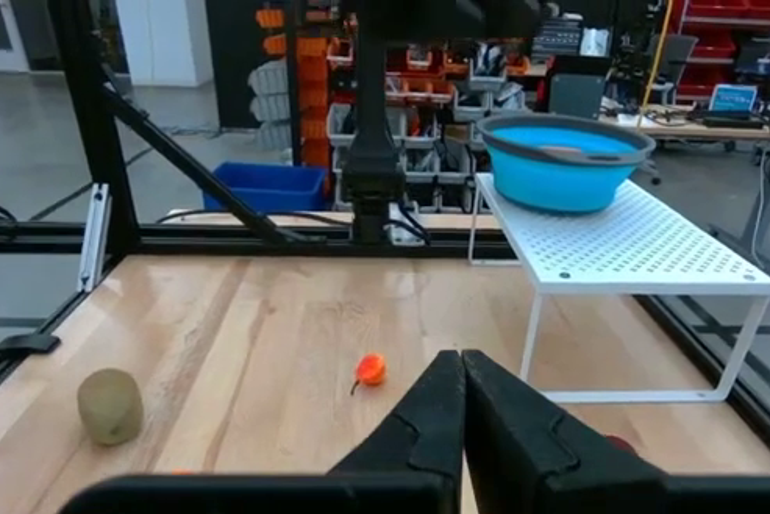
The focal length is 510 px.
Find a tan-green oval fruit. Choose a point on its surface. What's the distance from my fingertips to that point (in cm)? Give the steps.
Where the fingertips would meet: at (457, 370), depth ≈ 10.9 cm
Tan-green oval fruit: at (110, 397), depth ≈ 41.8 cm
Ahead = object depth − fingertip depth = 41.8 − 10.9 = 30.9 cm
Right of the fingertips ≈ -25.9 cm
Down from the fingertips ≈ 7.6 cm
Distance = √(ahead² + right² + down²) = √(30.9² + (-25.9)² + 7.6²) = 41.0 cm
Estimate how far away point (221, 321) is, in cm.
59.6
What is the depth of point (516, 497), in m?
0.07
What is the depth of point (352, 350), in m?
0.56
